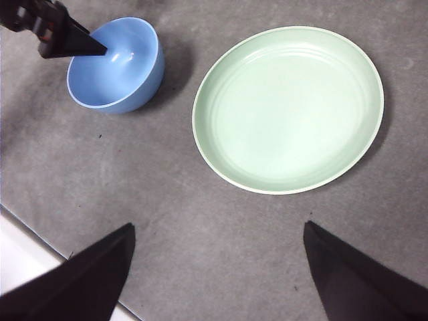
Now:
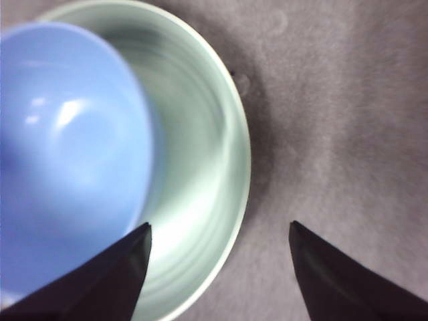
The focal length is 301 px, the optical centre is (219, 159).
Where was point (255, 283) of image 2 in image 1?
[357, 197]
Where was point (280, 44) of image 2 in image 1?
[406, 74]
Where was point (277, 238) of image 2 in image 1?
[378, 175]
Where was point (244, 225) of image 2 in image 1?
[358, 164]
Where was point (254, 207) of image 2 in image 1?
[367, 155]
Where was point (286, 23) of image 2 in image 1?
[412, 65]
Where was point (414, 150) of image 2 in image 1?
out of view
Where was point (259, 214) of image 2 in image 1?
[370, 160]
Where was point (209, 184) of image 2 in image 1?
[343, 135]
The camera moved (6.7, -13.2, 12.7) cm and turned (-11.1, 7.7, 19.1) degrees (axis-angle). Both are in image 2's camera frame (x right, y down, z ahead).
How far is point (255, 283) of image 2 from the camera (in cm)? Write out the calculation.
Same point in image 1: (357, 197)
Lens distortion: small
Without the rotation = (357, 197) rotated by (11.1, -7.7, -19.1) degrees = (307, 100)
Shift in y = 100 − 283 = -183 px
Pixels from centre = 100 − 159 = -59 px
Depth = (focal length × move down − pixels from centre × move ahead) / shift = (301 × (-13.2) − (-59) × 12.7) / (-183) = (-3973.2 − (-749.3)) / (-183) = -3223.9 / (-183) = 17.6 cm
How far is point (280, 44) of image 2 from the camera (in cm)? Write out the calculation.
Same point in image 1: (406, 74)
Lens distortion: small
Without the rotation = (406, 74) rotated by (11.1, -7.7, -19.1) degrees = (321, -38)
Shift in y = -38 − 44 = -82 px
Pixels from centre = -38 − 159 = -197 px
Depth = (focal length × move down − pixels from centre × move ahead) / shift = (301 × (-13.2) − (-197) × 12.7) / (-82) = (-3973.2 − (-2501.9)) / (-82) = -1471.3 / (-82) = 17.9 cm
